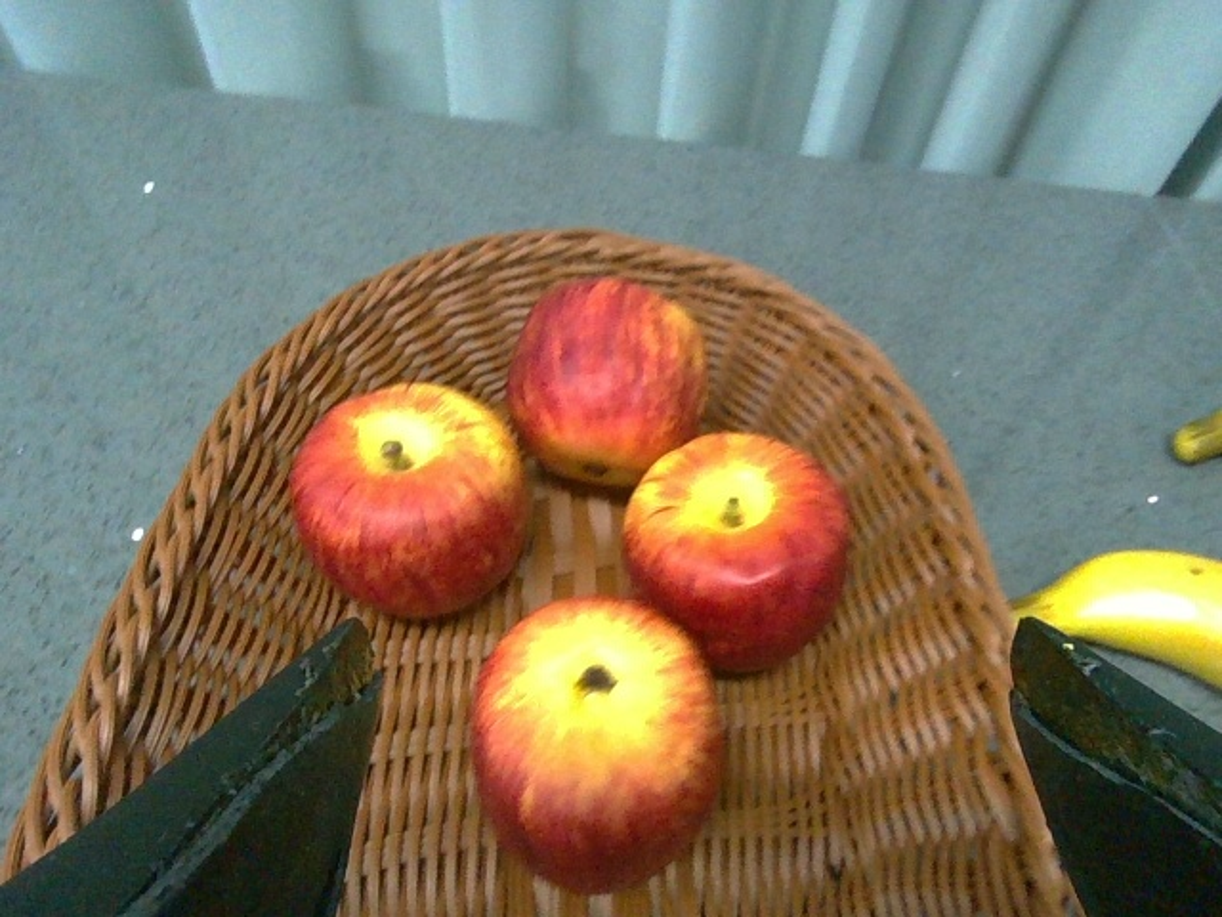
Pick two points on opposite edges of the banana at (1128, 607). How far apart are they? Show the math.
Real size ≈ 3.7 cm
Opposite edges: (1115, 649), (1148, 551)
Size in the image = sqrt((1148 - 1115)^2 + (649 - 551)^2) = 103 px
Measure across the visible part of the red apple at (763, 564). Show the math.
Real size ≈ 6.8 cm
Opposite edges: (659, 462), (824, 623)
Size in the image = sqrt((824 - 659)^2 + (623 - 462)^2) = 231 px
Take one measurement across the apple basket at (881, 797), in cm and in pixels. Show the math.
Real size ≈ 24.3 cm
Opposite edges: (131, 571), (994, 573)
Size in the image = sqrt((994 - 131)^2 + (573 - 571)^2) = 863 px
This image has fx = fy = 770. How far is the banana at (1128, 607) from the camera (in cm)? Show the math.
Distance = focal length * real size / size in the image = 770 * 3.7 / 103 = 27.7 cm
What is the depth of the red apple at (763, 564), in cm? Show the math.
Distance = focal length * real size / size in the image = 770 * 6.8 / 231 = 22.7 cm
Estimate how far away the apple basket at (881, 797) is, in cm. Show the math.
Distance = focal length * real size / size in the image = 770 * 24.3 / 863 = 21.7 cm
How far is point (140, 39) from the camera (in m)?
0.528
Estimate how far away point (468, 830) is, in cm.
21.8
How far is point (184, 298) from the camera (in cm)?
37.6
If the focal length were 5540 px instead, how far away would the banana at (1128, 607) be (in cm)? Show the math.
Distance = focal length * real size / size in the image = 5540 * 3.7 / 103 = 199.0 cm
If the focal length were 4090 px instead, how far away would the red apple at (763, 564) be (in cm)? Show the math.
Distance = focal length * real size / size in the image = 4090 * 6.8 / 231 = 120.4 cm
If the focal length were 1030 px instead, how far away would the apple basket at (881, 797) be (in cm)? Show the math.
Distance = focal length * real size / size in the image = 1030 * 24.3 / 863 = 29.0 cm
